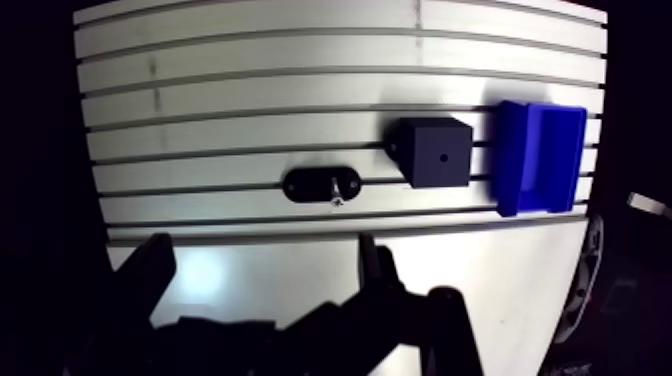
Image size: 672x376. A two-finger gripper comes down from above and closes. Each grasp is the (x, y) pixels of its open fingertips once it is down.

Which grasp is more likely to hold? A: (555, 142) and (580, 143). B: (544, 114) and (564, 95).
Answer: A

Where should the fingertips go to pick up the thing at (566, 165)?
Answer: [[548, 118], [551, 90]]

